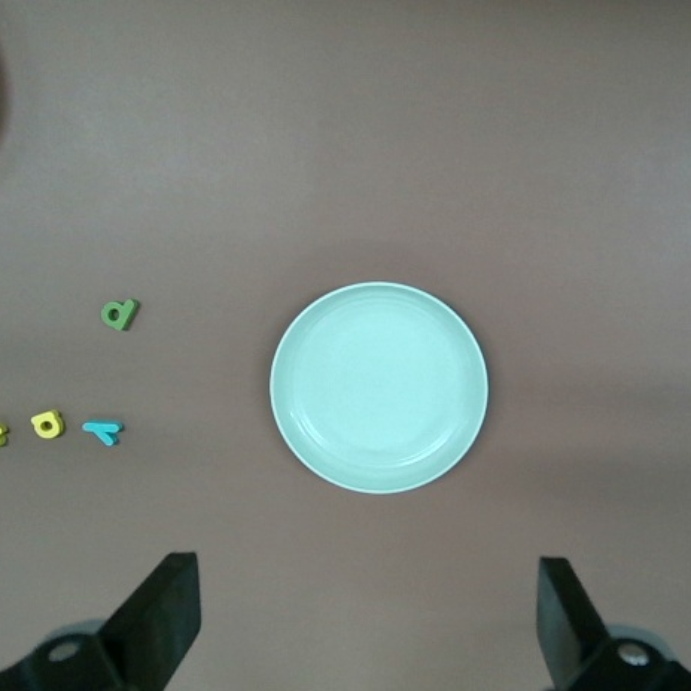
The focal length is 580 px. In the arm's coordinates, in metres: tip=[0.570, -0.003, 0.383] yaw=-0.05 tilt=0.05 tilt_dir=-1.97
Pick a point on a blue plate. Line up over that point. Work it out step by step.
Blue plate: pixel (380, 373)
Going straight down, the gripper lands at: (403, 357)
Error right in the picture ≈ -0.021 m
Error up in the picture ≈ -0.015 m
Picture right, in the arm's axes = (cos(yaw), sin(yaw)) = (cos(-0.05), sin(-0.05)) = (0.999, -0.050)
Picture up, in the arm's axes = (-sin(yaw), cos(yaw)) = (0.050, 0.999)
Move = error right × picture right + error up × picture up = -0.021 × (0.999, -0.050) + (-0.015) × (0.050, 0.999) = (-0.022, -0.014) m
Target = tip + move = (0.570, -0.003) + (-0.022, -0.014) = (0.548, -0.017) m
Length of the move = √((-0.022)² + (-0.014)²) = 0.026 m
Lined up already (within 0.02 m)? 0.026 ≥ 0.02, so no
